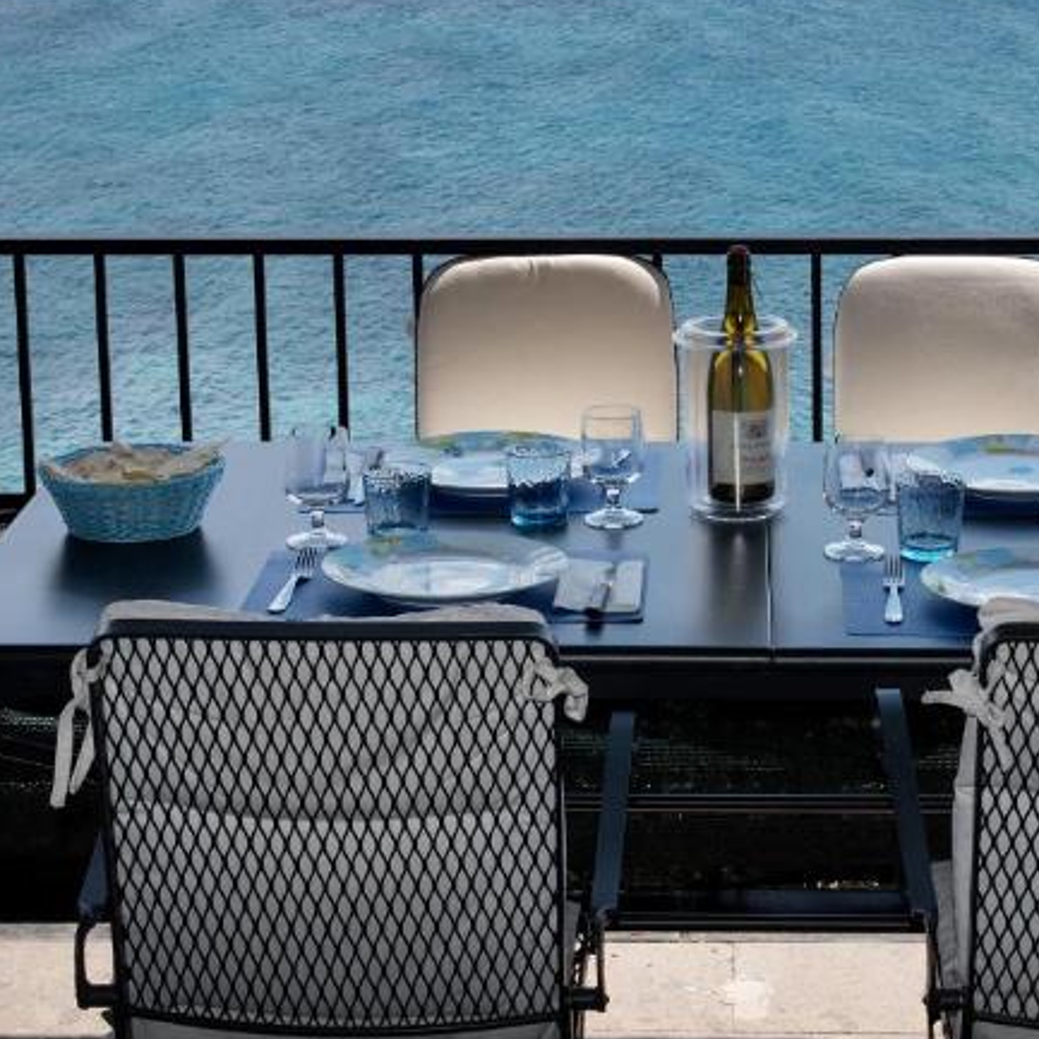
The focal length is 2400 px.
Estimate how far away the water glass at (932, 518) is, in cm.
261.9
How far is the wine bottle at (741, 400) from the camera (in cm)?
279.7
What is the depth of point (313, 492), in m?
2.822
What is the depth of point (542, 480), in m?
2.807
